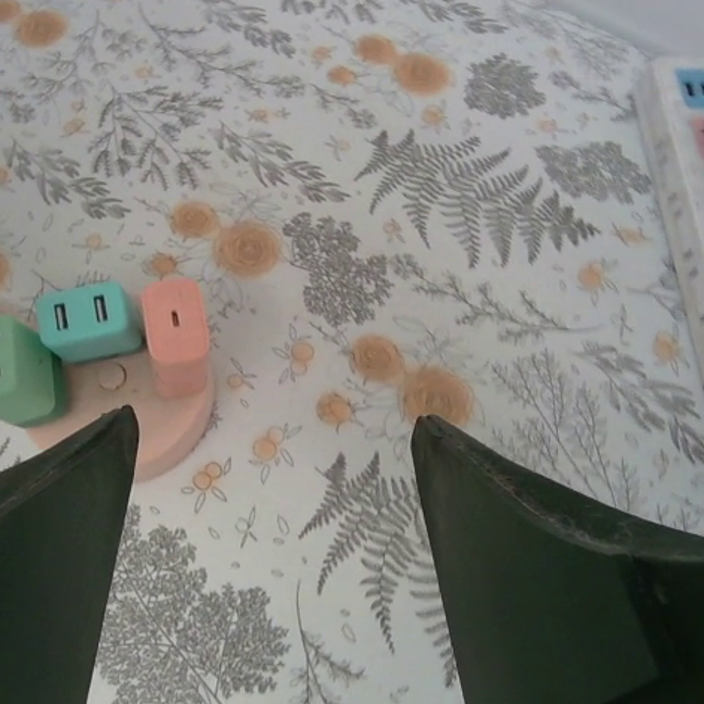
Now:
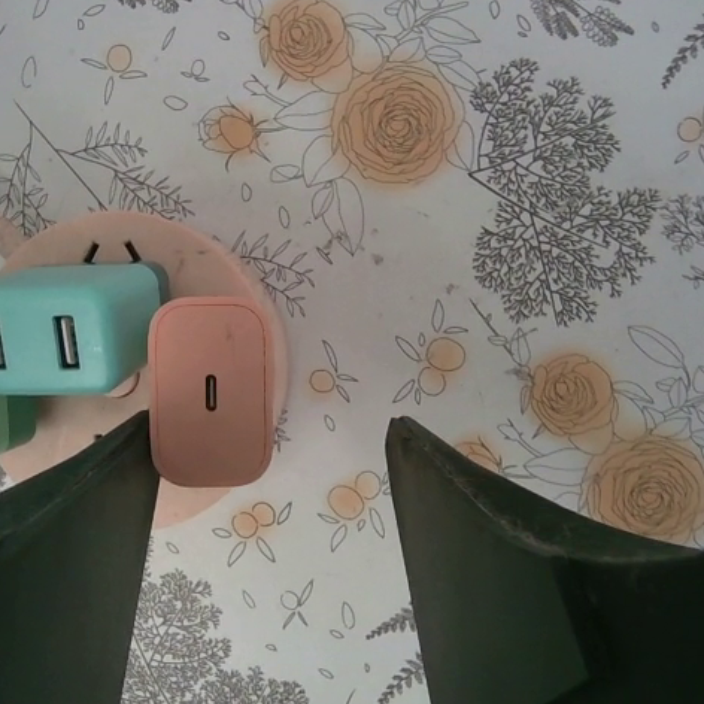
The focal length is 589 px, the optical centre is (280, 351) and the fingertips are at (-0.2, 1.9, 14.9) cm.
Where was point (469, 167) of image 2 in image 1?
[290, 260]
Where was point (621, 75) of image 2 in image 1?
[350, 212]
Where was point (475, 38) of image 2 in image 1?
[278, 207]
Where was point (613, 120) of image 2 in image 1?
[353, 230]
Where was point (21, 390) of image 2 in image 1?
[75, 342]
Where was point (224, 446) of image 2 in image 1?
[187, 345]
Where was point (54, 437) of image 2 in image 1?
[71, 415]
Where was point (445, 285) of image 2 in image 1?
[292, 316]
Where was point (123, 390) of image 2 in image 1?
[115, 381]
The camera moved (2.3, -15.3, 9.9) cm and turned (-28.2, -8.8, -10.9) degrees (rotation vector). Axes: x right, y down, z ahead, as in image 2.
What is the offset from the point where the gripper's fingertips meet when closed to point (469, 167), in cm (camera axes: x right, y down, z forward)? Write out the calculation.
Same point in image 1: (290, 260)
Lens distortion: small
Without the rotation = (290, 260) rotated by (28.2, 8.8, 10.9) degrees = (451, -82)
Shift in y = -82 - 167 = -249 px
Pixels from centre = -82 - 351 = -433 px
Depth = (focal length · move down - pixels from centre · move ahead) / shift = (589 · (-15.3) - (-433) · 9.9) / (-249) = (-9011.7 - (-4286.7)) / (-249) = -4725 / (-249) = 19.0 cm
Right of the camera = (x - centre x) · depth / focal length = (469 - 280) · 19.0 / 589 = 6.1 cm
Down from the camera = (y - centre y) · depth / focal length = (167 - 351) · 19.0 / 589 = -5.9 cm
Offset = (right, down, depth) - fingertips = (6.1, -5.9, 19.0) - (-0.2, 1.9, 14.9) = (6.3, -7.8, 4.1) cm
Between the fingers? no
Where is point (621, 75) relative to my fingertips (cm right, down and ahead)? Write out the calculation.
Same point in image 1: (350, 212)
Lens distortion: small
Without the rotation = (350, 212) rotated by (28.2, 8.8, 10.9) degrees = (550, -149)
Shift in y = -149 - 75 = -224 px
Pixels from centre = -149 - 351 = -500 px
Depth = (focal length · move down - pixels from centre · move ahead) / shift = (589 · (-15.3) - (-500) · 9.9) / (-224) = (-9011.7 - (-4950)) / (-224) = -4061.7 / (-224) = 18.1 cm
Right of the camera ≈ 10.6 cm
Down from the camera ≈ -8.6 cm
Offset = (right, down, depth) - fingertips = (10.6, -8.6, 18.1) - (-0.2, 1.9, 14.9) = (10.8, -10.5, 3.2) cm
Between the fingers? no
